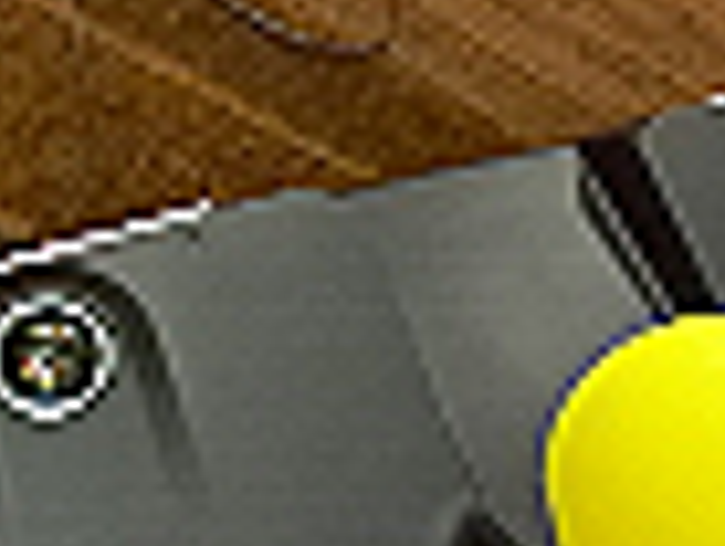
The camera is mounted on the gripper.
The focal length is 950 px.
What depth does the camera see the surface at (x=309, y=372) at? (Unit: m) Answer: approximately 0.472m
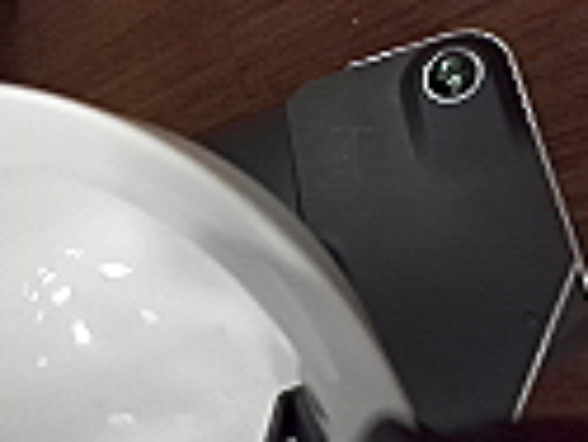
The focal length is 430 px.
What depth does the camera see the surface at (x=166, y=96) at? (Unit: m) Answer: approximately 0.779m
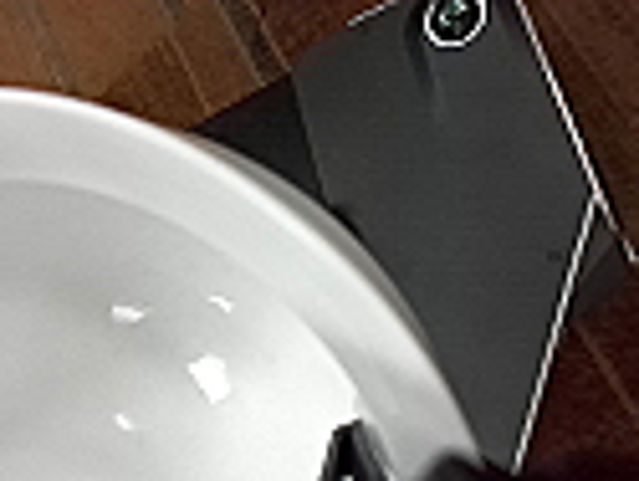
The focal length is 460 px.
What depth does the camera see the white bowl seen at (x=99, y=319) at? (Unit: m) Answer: approximately 0.164m
